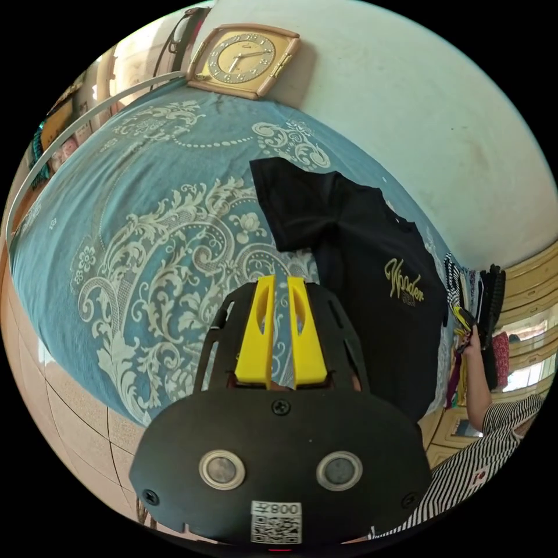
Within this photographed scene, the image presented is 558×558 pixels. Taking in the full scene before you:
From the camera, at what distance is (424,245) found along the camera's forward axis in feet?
1.606

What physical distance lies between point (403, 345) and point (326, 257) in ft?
0.985

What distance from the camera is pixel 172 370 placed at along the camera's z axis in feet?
0.515

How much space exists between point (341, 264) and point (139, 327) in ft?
1.085

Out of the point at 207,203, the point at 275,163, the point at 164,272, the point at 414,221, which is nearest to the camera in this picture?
the point at 164,272

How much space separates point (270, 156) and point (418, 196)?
0.843 meters

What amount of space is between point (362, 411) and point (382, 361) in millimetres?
323

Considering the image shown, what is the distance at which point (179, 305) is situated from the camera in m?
0.182

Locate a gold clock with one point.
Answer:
(244, 58)

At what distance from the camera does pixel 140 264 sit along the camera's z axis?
0.170 meters

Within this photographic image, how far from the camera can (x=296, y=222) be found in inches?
10.66

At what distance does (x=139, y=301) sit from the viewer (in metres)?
0.160

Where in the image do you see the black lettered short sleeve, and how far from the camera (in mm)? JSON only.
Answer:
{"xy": [360, 262], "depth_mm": 315}

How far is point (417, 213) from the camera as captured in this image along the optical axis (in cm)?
60.4

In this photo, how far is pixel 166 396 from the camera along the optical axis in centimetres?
14.2

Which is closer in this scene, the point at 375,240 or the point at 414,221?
the point at 375,240

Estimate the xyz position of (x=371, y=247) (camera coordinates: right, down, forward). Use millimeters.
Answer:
(206, -82, 341)

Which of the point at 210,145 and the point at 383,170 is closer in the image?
the point at 210,145

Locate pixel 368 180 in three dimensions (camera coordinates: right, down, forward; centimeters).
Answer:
(29.5, -35.2, 44.9)
